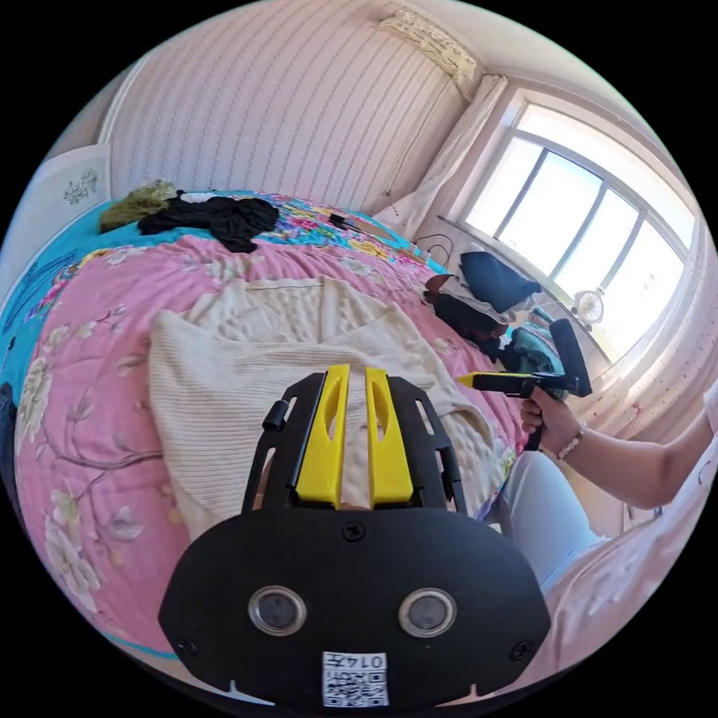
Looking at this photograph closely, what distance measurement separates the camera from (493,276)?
613 mm

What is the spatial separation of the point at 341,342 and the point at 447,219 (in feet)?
7.645

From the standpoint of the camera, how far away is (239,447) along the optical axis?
0.700 ft

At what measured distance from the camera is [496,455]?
0.374 m

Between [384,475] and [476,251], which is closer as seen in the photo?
[384,475]

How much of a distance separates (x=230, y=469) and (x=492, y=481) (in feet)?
1.456

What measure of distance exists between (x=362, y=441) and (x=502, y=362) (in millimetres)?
673

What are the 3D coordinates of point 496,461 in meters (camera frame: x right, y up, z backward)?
(0.289, -0.214, -0.359)

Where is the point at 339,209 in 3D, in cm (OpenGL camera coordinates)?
(-18.1, 137.6, -168.1)

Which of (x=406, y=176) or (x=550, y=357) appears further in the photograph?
(x=406, y=176)

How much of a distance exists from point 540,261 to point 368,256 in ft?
5.806

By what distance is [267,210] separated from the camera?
0.820 meters

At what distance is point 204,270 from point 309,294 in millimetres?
276

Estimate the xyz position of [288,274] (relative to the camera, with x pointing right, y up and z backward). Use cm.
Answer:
(-19.1, 23.0, -53.4)

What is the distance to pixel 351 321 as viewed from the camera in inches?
19.34

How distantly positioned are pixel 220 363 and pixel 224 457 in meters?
0.141

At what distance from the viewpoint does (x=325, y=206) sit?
1589 mm

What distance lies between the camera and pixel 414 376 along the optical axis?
411 millimetres

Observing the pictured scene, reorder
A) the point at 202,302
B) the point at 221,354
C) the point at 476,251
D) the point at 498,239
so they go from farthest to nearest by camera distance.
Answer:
1. the point at 498,239
2. the point at 476,251
3. the point at 202,302
4. the point at 221,354

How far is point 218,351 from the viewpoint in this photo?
0.281 metres

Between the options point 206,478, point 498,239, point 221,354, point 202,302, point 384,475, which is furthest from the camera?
point 498,239

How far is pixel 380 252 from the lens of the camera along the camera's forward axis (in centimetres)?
107.8

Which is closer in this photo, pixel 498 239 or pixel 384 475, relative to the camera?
pixel 384 475
